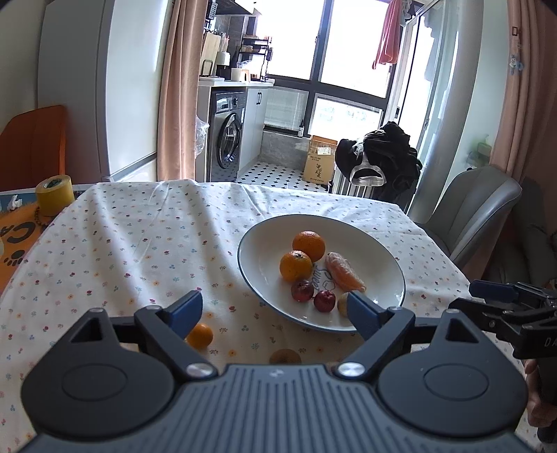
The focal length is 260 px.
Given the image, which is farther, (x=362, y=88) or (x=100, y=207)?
(x=362, y=88)

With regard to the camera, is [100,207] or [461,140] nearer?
[100,207]

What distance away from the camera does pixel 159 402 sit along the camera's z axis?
0.145 feet

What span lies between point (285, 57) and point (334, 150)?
47.38 inches

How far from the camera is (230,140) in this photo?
1.880 meters

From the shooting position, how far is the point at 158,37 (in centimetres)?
77.8

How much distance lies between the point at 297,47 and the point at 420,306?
2888mm

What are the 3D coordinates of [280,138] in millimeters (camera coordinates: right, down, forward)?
(56, -1035, 2745)

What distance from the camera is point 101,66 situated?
60.3 cm

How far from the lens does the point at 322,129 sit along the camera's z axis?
2.715m

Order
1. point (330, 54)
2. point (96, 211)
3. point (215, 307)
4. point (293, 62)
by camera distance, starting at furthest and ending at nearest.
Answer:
point (293, 62) > point (330, 54) > point (96, 211) > point (215, 307)

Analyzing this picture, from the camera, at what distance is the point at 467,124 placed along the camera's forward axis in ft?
3.111

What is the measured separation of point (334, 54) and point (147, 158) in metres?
2.241

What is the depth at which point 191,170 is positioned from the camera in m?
1.327

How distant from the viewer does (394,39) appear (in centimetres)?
143.6

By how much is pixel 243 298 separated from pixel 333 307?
0.101 meters

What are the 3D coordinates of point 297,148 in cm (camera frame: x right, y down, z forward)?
(24.1, -92.9, 275.8)
